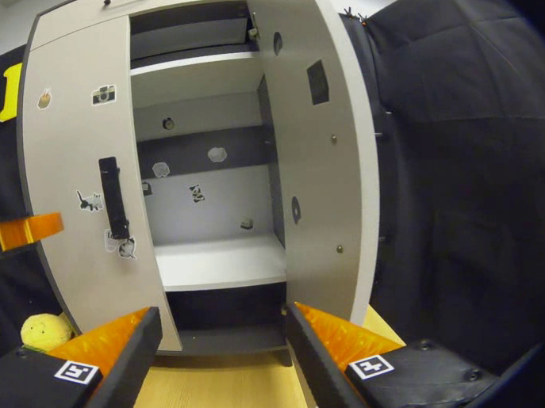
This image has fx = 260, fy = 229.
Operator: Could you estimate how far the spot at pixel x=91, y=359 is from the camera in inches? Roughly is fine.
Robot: 3 inches from the camera.
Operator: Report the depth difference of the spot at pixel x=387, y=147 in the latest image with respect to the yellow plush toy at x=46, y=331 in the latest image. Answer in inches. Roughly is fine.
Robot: 19 inches behind.
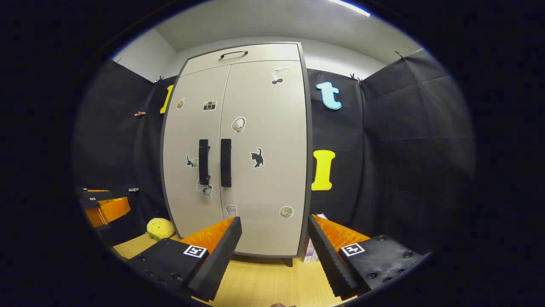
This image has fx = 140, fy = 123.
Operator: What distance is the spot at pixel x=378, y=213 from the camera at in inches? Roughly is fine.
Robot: Close to 27 inches.
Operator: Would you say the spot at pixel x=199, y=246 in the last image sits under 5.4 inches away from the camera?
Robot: Yes
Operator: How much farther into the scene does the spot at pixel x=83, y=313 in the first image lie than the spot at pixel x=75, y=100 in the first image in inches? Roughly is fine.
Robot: That's about 3 inches.
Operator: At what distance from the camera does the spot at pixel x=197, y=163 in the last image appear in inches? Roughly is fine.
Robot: The camera is 16 inches from the spot at pixel x=197, y=163 in the last image.
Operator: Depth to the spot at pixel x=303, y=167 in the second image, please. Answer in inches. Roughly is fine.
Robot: The camera is 15 inches from the spot at pixel x=303, y=167 in the second image.
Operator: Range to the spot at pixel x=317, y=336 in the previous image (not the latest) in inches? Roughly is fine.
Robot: It's roughly 4 inches from the lens.
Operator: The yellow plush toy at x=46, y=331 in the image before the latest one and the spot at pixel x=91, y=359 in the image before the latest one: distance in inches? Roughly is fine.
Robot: Estimated: 30 inches.
